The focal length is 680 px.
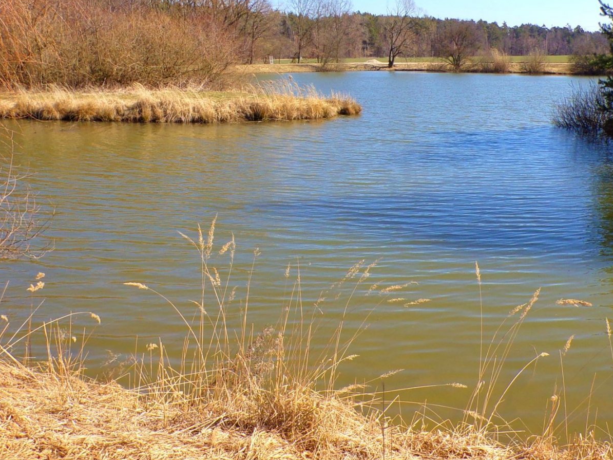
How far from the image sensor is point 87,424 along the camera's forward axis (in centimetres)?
358

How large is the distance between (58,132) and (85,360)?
1895cm

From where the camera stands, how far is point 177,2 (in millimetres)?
45341

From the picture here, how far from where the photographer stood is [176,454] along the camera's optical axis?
324cm

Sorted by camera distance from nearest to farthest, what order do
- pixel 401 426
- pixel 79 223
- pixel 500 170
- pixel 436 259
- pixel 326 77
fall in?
pixel 401 426
pixel 436 259
pixel 79 223
pixel 500 170
pixel 326 77

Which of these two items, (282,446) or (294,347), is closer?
(282,446)

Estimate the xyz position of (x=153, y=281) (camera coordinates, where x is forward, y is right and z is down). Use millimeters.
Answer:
(7688, -1647, 567)

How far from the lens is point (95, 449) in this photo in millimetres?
3220

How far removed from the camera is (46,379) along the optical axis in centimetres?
430

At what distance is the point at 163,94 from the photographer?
87.6 feet

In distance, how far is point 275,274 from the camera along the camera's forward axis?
796cm

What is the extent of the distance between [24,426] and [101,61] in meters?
28.4

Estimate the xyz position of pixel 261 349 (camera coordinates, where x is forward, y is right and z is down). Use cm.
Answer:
(477, -30, 83)

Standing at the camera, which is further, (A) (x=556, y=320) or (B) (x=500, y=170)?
(B) (x=500, y=170)

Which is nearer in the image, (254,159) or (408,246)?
(408,246)

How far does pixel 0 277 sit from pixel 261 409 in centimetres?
521

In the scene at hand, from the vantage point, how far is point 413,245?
30.2 ft

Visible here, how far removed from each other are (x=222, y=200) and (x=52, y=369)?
8.15 m

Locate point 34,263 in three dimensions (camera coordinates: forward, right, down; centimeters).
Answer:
(850, -317, 40)

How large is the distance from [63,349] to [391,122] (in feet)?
76.6

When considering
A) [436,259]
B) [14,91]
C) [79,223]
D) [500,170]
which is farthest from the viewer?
[500,170]

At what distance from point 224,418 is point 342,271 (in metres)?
4.39

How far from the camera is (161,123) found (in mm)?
26207
